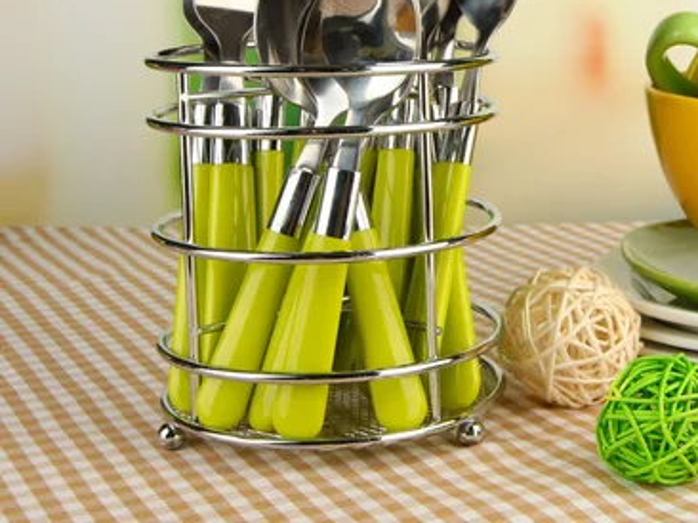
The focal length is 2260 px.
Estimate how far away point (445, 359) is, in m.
0.764
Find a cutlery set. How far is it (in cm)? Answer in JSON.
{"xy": [353, 147], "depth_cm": 74.4}
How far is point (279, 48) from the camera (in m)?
0.749
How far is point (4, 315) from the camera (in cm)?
95.4
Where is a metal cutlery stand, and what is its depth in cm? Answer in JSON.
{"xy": [344, 382], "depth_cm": 75.0}
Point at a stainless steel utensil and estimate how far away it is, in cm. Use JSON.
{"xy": [454, 155], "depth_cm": 79.5}
